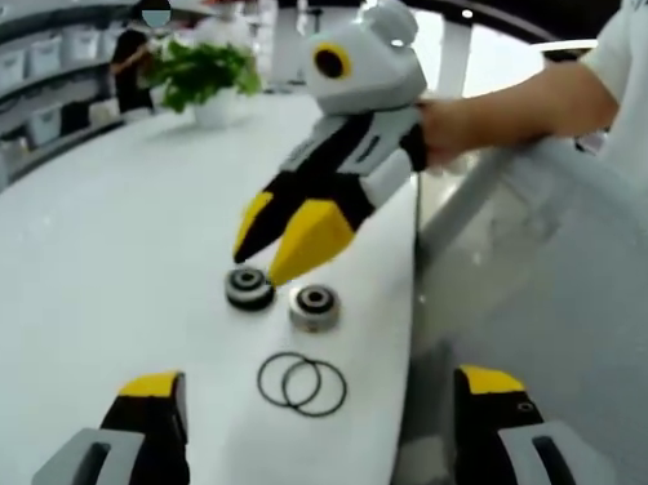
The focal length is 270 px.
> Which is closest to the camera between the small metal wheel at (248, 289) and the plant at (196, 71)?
small metal wheel
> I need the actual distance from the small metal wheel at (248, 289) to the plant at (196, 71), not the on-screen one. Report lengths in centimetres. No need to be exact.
72
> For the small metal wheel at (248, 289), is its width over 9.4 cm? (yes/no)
no
